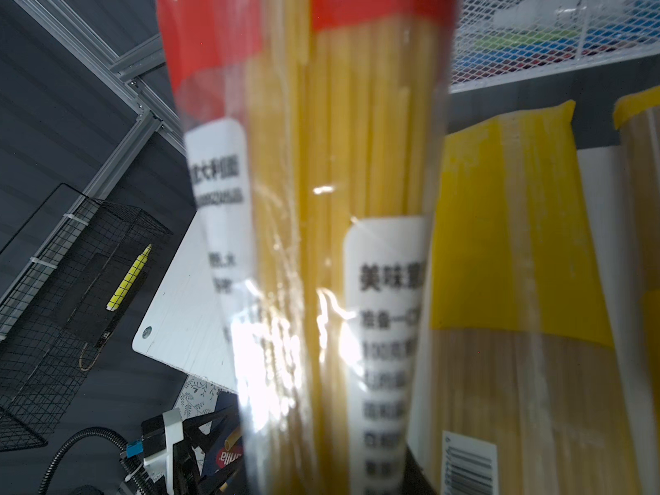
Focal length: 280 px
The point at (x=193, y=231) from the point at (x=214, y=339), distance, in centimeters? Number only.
15.7
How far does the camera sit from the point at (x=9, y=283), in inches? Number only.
18.9
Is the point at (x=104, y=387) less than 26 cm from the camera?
No.
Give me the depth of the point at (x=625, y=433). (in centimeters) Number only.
10.9
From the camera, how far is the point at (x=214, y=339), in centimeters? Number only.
26.1
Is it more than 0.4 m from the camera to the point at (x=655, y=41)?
No.
